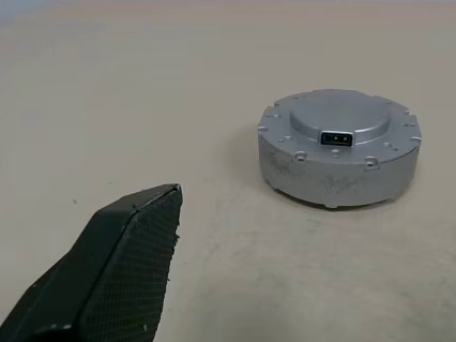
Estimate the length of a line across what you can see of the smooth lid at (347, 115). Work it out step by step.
Actual span ≈ 5.1 cm
Edges: (292, 107), (389, 122)
Apparent span = √((389 - 292)² + (122 - 107)²) = 98 px
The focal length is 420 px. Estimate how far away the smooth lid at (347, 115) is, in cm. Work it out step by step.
Depth = focal length · actual span / apparent span = 420 · 5.1 / 98 = 21.9 cm
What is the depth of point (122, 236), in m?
0.07
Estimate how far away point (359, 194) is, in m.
0.21
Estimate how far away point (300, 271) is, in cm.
17.6
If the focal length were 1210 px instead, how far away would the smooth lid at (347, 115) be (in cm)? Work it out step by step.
Depth = focal length · actual span / apparent span = 1210 · 5.1 / 98 = 63.0 cm
